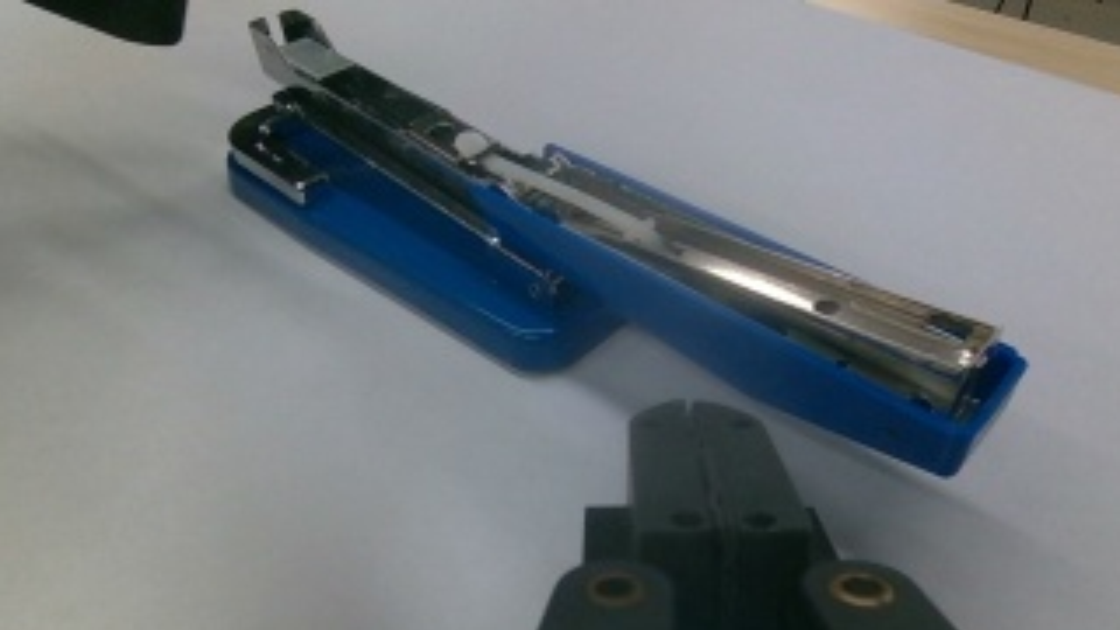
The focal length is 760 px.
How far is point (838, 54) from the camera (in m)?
0.279
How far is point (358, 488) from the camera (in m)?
0.151
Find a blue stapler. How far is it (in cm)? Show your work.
Location: (537, 250)
Edges: (561, 366), (643, 184)
Size in pixels = √((643 - 561)² + (366 - 184)²) = 200 px
True size ≈ 4.3 cm
Distance = focal length × true size / size in pixels = 760 × 4.3 / 200 = 16.3 cm
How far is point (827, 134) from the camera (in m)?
0.242
